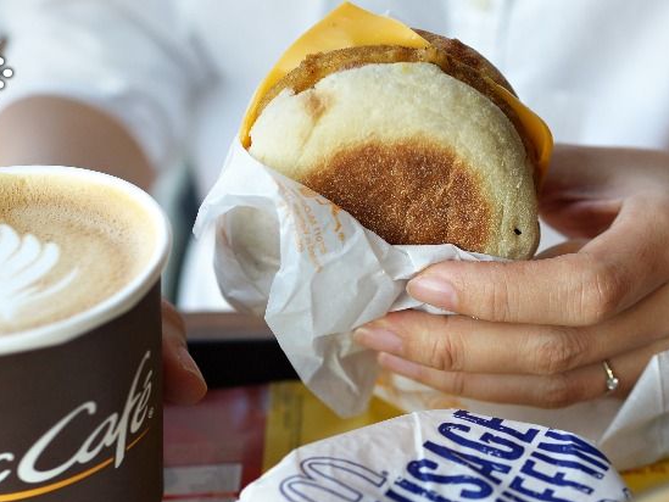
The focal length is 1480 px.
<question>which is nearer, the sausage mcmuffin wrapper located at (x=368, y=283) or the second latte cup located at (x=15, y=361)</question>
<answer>The second latte cup</answer>
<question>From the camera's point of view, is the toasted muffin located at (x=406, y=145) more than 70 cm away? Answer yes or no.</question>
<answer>No</answer>
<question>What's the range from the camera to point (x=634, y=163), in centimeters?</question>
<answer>51.2 cm</answer>
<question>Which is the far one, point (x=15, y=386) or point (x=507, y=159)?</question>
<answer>Point (x=507, y=159)</answer>
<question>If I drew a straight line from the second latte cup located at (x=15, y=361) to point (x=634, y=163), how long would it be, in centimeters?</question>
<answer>24.3 cm</answer>
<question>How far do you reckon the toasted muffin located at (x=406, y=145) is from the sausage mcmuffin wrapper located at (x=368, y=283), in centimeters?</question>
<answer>4.3 cm</answer>
